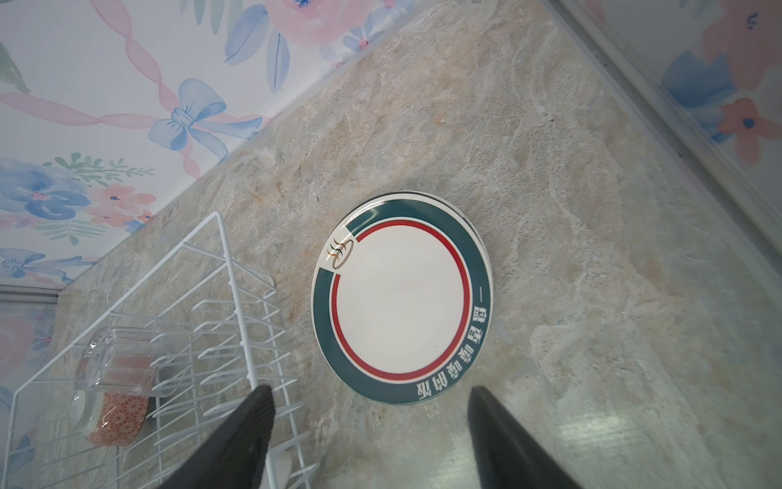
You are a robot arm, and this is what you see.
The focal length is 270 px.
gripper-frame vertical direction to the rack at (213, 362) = down
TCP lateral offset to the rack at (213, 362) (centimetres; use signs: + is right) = -21.8
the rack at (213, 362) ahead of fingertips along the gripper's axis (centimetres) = 21.7
